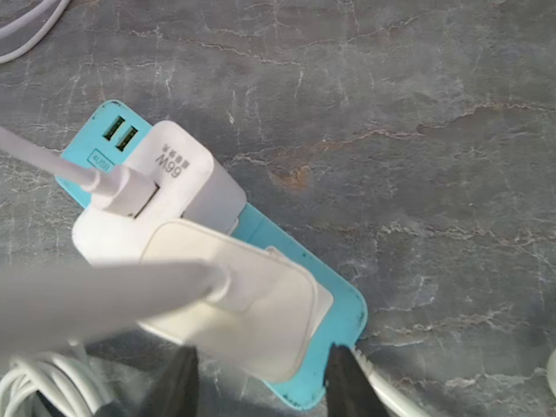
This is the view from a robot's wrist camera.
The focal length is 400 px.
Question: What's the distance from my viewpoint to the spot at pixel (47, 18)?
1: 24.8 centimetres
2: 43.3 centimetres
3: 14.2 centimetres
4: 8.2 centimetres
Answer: 1

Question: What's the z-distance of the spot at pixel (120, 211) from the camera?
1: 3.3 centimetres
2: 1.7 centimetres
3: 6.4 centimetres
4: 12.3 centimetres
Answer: 4

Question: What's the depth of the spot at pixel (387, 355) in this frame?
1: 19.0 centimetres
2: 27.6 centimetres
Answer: 1

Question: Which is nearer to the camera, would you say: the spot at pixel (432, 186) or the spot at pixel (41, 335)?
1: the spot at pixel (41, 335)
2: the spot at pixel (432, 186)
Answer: 1

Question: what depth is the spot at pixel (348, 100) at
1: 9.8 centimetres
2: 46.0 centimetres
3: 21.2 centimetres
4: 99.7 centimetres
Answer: 3

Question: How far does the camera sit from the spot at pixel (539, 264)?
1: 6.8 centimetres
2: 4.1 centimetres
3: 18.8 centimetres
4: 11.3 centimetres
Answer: 3

